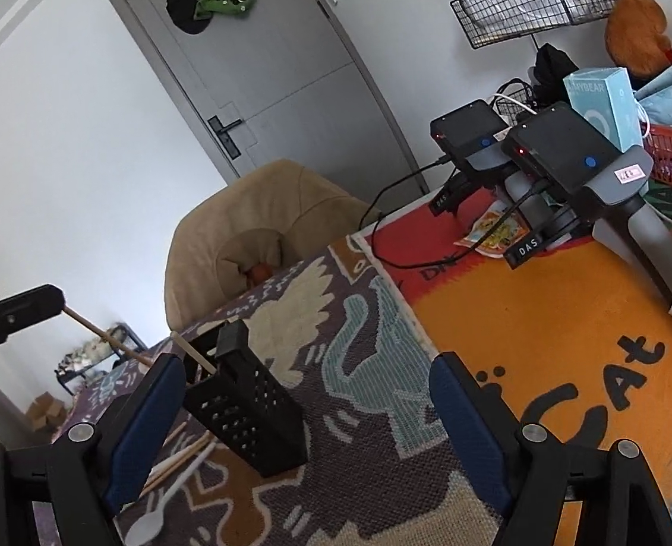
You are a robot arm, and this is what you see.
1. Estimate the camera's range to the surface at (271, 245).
788 millimetres
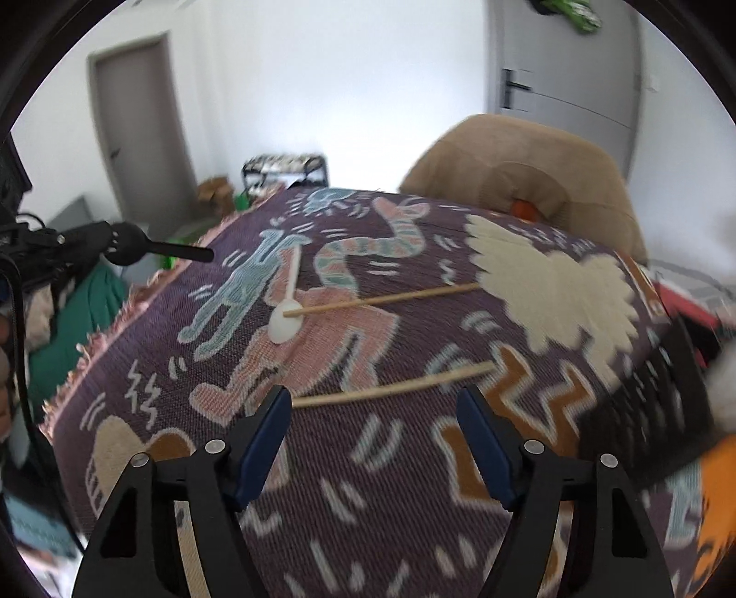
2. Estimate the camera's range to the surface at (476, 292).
276 millimetres
